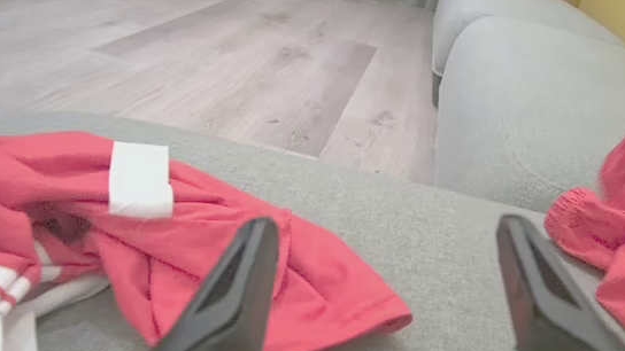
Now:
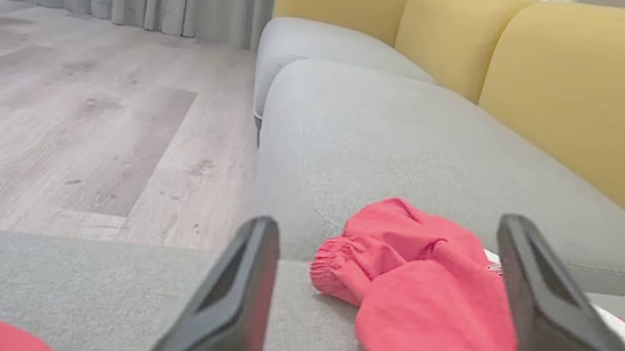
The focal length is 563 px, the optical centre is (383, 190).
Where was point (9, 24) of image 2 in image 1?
out of view
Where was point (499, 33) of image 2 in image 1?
out of view
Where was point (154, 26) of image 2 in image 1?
out of view
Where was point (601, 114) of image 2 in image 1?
out of view
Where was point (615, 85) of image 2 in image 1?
out of view
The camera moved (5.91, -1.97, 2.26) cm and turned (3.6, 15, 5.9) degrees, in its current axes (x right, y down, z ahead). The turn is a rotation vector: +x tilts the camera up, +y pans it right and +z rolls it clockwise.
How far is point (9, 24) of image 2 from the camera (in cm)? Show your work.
Same point in image 1: out of view, so can't triangulate
Estimated depth ≈ 255.9 cm
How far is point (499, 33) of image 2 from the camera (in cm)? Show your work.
Same point in image 1: out of view, so can't triangulate
Estimated depth ≈ 168.4 cm
